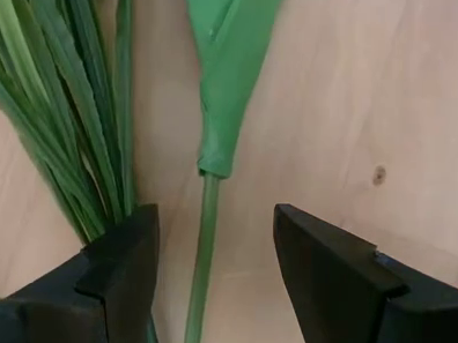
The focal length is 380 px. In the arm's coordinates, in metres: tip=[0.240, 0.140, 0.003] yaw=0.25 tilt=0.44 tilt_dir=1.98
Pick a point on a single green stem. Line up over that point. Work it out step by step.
Single green stem: at (204, 261)
Where the gripper would land: (218, 225)
Gap right in the picture ≈ -0.005 m
Gap up in the picture ≈ -0.011 m
Picture right, in the arm's axes = (cos(yaw), sin(yaw)) = (cos(0.25), sin(0.25)) = (0.969, 0.247)
Picture up, in the arm's axes = (-sin(yaw), cos(yaw)) = (-0.247, 0.969)
Move = gap right × picture right + gap up × picture up = -0.005 × (0.969, 0.247) + (-0.011) × (-0.247, 0.969) = (-0.002, -0.012) m
New position = tip + move = (0.240, 0.140) + (-0.002, -0.012) = (0.238, 0.128) m
Distance to move = √((-0.002)² + (-0.012)²) = 0.012 m
Lined up to begin with (within 0.02 m)? 0.012 < 0.02, so yes
